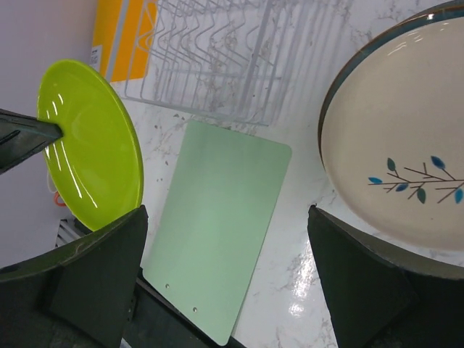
Input: How much further along its pointing direction must the tool tip go to reach the level of the lime-green plate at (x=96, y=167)? Give it in cm. Digits only.
Output: 9.8
Input: Would the gripper have to move left or right to meet the lime-green plate?
Output: left
